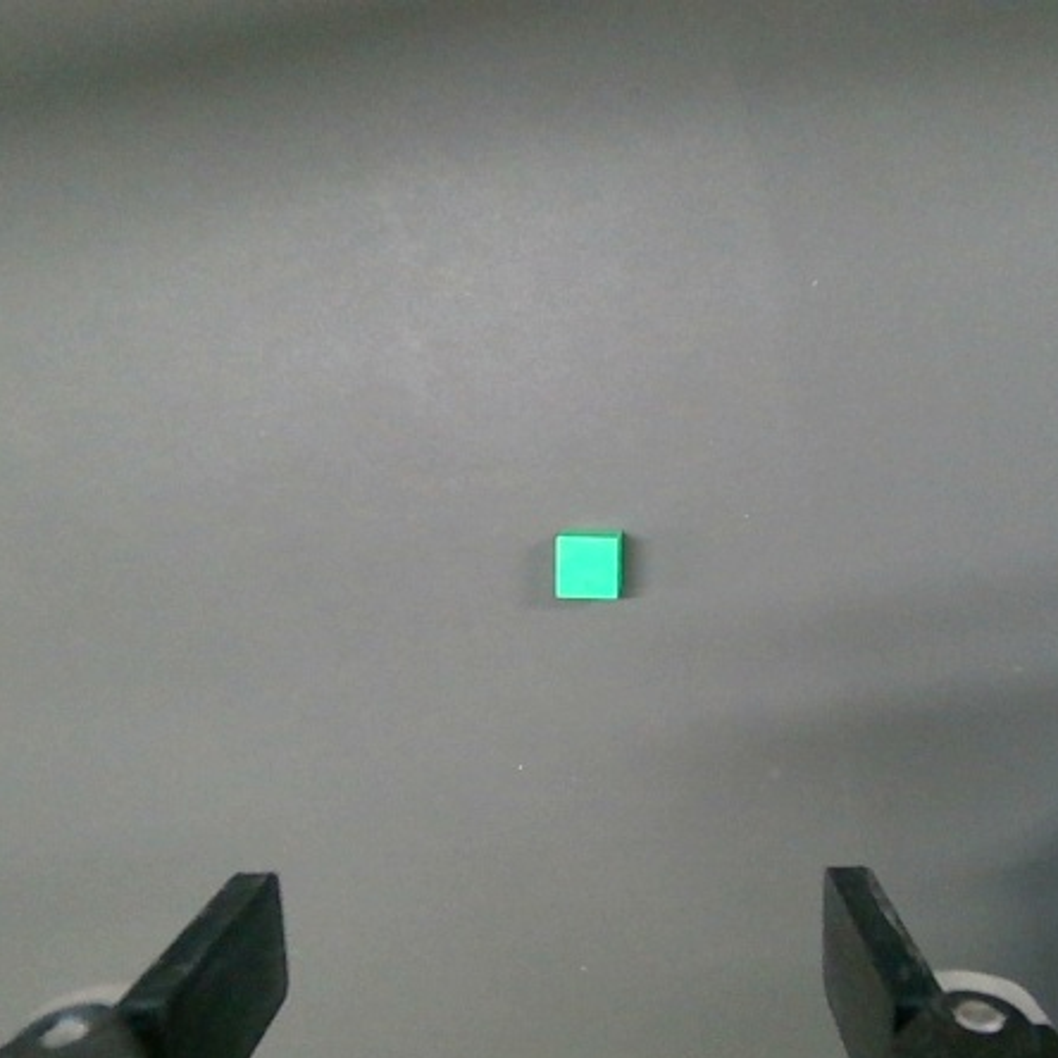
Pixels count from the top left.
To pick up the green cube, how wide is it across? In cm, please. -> 4.2
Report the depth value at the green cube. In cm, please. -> 53.9
